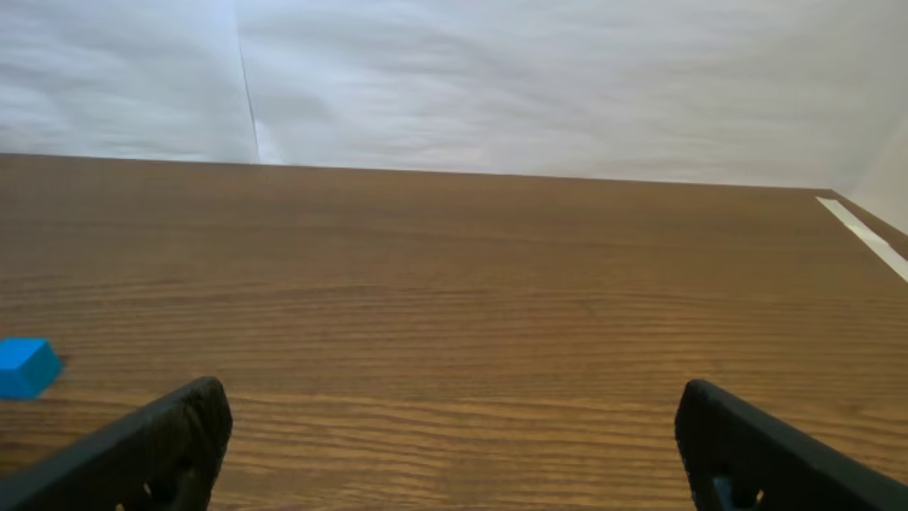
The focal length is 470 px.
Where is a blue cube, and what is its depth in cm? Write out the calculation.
Location: (26, 365)
Opposite edges: (31, 338), (31, 398)
Size in the image = 398 − 338 = 60 px
Physical size ≈ 3.8 cm
Depth = focal length × physical size ÷ size in the image = 470 × 3.8 ÷ 60 = 29.8 cm
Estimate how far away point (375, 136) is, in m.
0.607
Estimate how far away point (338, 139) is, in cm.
60.8
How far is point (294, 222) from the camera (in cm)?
50.3
